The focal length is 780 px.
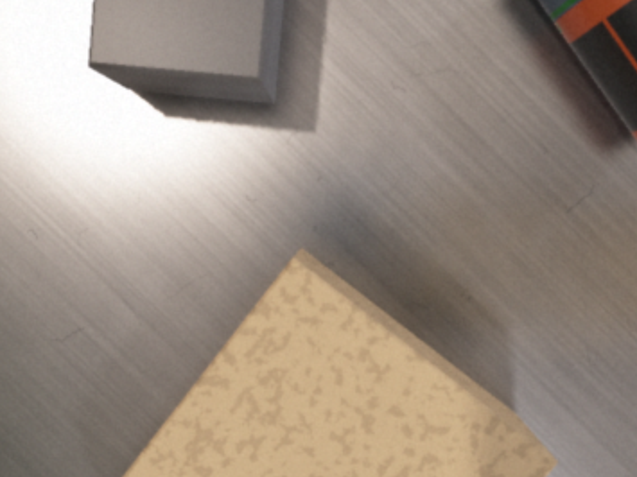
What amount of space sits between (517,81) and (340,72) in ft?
0.175

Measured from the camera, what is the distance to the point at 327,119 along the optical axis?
0.235 m

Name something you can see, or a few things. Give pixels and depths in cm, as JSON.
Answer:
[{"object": "box", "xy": [325, 447], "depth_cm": 19.2}, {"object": "battery", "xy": [636, 26], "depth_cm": 20.0}]

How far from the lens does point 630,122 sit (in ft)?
0.706

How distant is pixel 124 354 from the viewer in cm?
23.9

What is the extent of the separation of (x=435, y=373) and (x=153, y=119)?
114 millimetres

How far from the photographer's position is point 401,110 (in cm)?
23.4

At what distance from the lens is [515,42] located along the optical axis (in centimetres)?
23.2

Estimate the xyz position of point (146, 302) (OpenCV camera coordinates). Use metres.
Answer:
(-0.052, 0.019, 0.238)

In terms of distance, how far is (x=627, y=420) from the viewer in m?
0.236

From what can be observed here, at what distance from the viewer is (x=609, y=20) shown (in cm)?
20.3

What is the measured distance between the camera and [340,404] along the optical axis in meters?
0.191

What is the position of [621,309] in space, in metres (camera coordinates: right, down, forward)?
(0.092, 0.021, 0.235)
